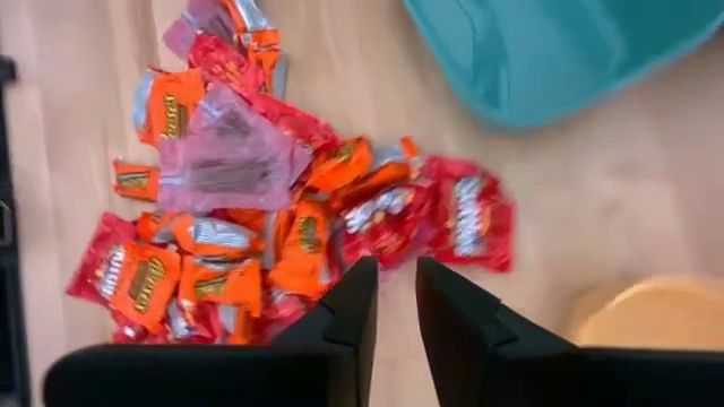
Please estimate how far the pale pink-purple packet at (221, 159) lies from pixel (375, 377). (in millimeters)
209 millimeters
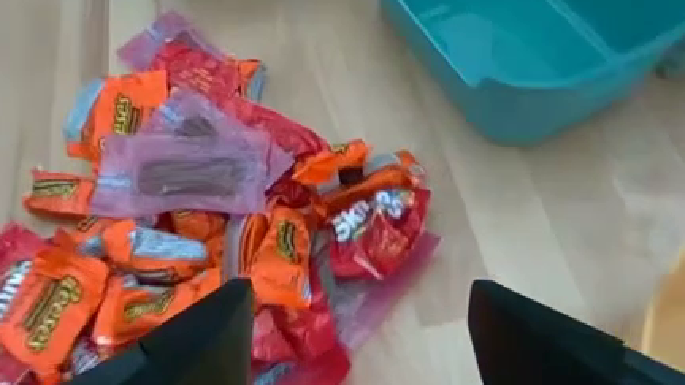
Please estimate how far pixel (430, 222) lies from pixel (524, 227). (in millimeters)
57 millimeters
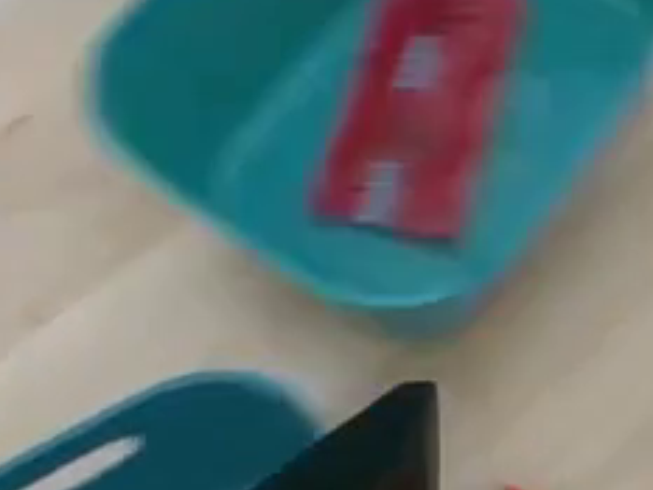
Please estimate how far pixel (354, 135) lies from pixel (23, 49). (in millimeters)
151 millimeters
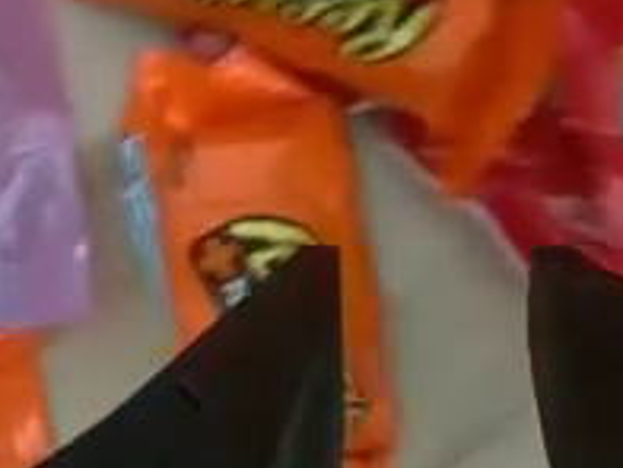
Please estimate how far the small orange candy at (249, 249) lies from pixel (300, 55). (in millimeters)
27 millimeters
